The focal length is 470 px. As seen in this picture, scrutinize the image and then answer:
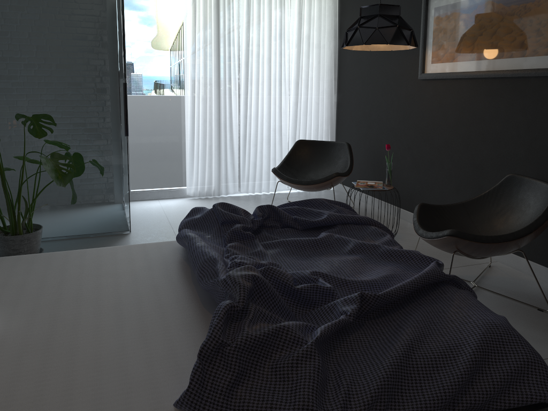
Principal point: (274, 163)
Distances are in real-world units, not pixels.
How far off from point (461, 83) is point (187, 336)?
3087 millimetres

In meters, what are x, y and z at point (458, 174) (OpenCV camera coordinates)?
(1.50, 0.09, 3.83)

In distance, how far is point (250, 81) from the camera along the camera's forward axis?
5370 millimetres

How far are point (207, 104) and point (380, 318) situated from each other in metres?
4.05

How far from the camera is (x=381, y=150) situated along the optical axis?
4.88m

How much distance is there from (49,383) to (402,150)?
3.82m

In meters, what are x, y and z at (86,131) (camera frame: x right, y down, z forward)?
(-1.51, -0.25, 3.81)

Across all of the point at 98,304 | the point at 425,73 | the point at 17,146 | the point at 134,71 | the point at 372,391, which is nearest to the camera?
the point at 372,391

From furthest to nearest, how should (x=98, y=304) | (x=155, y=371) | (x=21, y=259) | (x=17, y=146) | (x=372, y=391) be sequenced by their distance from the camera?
(x=17, y=146) → (x=21, y=259) → (x=98, y=304) → (x=155, y=371) → (x=372, y=391)

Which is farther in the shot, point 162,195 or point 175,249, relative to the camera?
point 162,195

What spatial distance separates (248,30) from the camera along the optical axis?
522cm

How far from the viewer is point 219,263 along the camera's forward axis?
1577 millimetres

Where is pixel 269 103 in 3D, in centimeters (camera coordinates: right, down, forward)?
(-5, -69, 545)

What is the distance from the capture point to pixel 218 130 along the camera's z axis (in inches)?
208

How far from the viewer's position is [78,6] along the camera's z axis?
3655 millimetres

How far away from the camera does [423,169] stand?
4253 millimetres

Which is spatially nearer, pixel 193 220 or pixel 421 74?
pixel 193 220

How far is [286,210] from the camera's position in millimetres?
2460

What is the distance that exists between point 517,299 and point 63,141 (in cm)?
342

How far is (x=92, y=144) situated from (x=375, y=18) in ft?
8.05

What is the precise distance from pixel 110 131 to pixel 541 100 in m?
3.18

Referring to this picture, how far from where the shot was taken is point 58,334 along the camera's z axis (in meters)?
1.53

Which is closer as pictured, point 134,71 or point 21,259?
point 21,259
